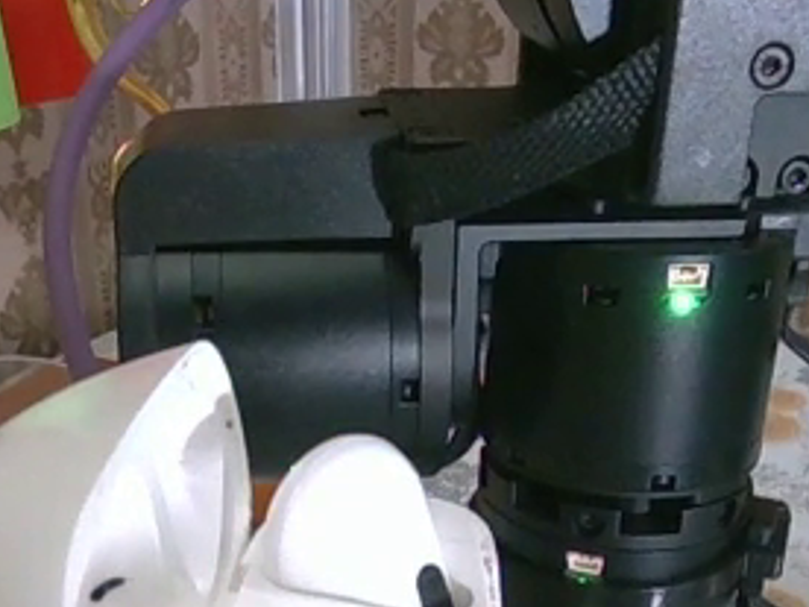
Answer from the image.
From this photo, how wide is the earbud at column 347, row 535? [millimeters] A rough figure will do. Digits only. 12
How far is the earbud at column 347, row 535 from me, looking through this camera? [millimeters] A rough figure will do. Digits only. 85
